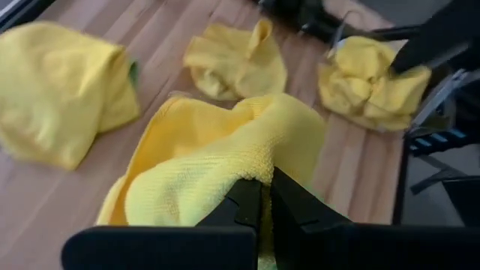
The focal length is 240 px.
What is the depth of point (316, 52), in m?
0.548
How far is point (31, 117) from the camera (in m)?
0.304
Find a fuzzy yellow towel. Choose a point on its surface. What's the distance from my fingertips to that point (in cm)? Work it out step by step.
Where the fingertips would meet: pixel (264, 179), depth: about 11.0 cm
Fuzzy yellow towel: pixel (376, 97), depth: about 44.9 cm
Ahead = object depth - fingertip depth = 44.9 - 11.0 = 33.9 cm
Right of the fingertips: about 24.0 cm
Down from the fingertips: about -9.4 cm
Distance = sqrt(ahead^2 + right^2 + down^2) = sqrt(33.9^2 + 24.0^2 + (-9.4)^2) = 42.6 cm
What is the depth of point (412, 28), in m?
0.466
